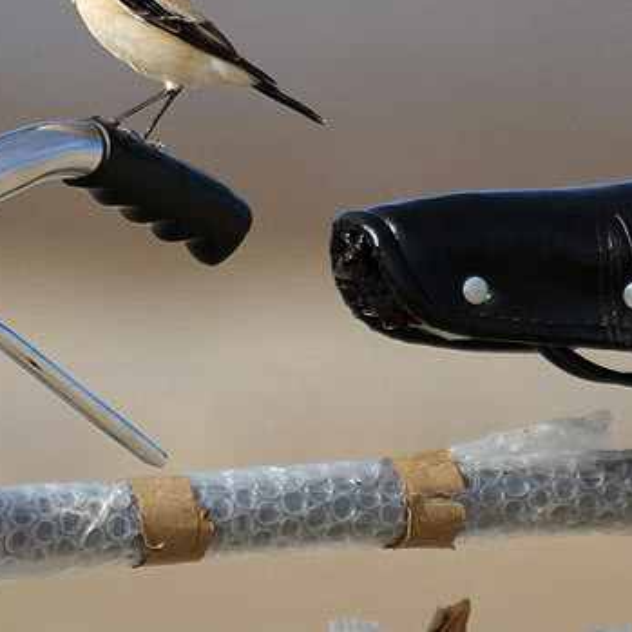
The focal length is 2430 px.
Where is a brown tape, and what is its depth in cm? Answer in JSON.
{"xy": [431, 500], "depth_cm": 101.1}
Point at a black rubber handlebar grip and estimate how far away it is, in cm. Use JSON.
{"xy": [167, 196], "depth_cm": 94.3}
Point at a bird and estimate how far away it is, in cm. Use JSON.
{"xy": [147, 11], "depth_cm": 105.4}
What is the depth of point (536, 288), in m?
0.98
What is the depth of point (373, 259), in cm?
99.1
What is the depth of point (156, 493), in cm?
98.2
